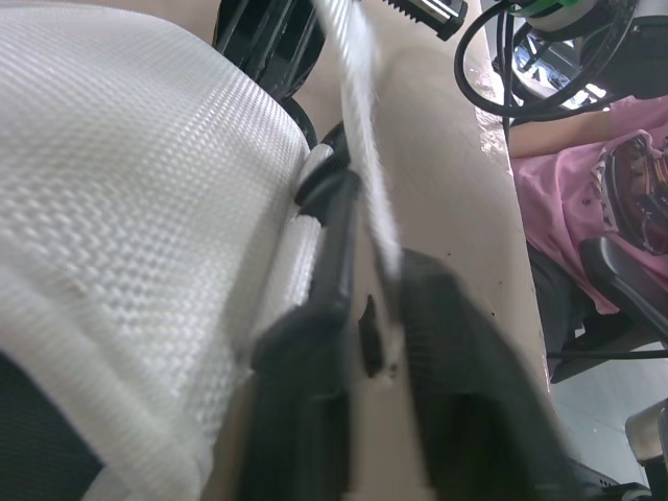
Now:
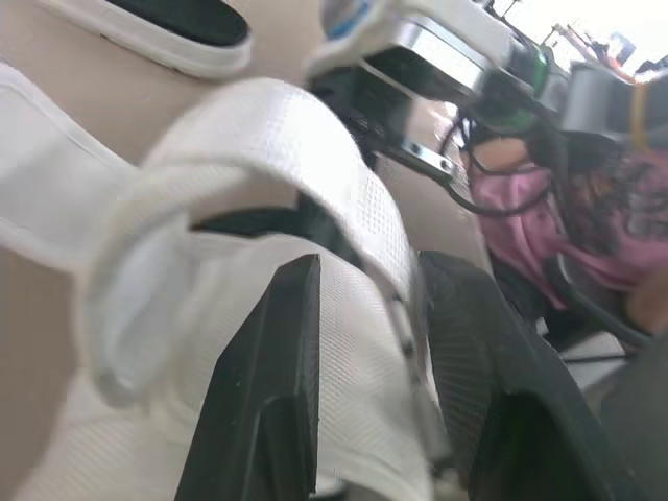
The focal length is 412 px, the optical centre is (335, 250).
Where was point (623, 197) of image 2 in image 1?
out of view
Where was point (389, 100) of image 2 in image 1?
out of view
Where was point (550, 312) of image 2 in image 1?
[591, 314]
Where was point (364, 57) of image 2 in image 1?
out of view
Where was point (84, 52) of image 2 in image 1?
out of view
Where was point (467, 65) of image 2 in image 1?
out of view
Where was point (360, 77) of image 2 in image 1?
out of view
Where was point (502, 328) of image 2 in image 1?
on the gripper
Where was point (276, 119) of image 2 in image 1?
out of view
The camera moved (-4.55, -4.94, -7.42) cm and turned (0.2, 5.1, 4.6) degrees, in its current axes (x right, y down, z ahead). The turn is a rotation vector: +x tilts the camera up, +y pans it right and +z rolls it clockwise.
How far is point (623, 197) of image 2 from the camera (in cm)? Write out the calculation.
Match in image 1: out of view, so can't triangulate
Depth: about 82.2 cm
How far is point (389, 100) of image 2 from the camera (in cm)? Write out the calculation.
Match in image 1: out of view, so can't triangulate
Depth: about 19.1 cm
